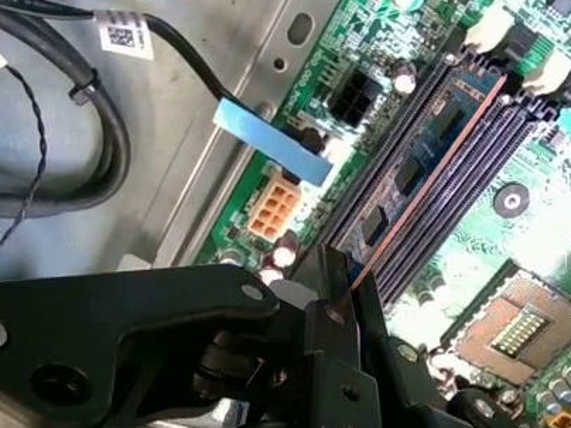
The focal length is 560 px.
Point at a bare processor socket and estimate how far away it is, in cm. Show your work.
Position in the image: (516, 331)
Edges: (488, 368), (557, 292)
Apparent size = sqrt((557 - 488)**2 + (368 - 292)**2) = 103 px
Real size ~ 3.9 cm
Distance from the camera = focal length * real size / apparent size = 560 * 3.9 / 103 = 21.2 cm
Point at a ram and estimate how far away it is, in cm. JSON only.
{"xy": [428, 146], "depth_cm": 16.9}
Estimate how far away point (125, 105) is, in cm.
18.1
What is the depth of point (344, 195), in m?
0.18
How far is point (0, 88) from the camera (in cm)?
17.5
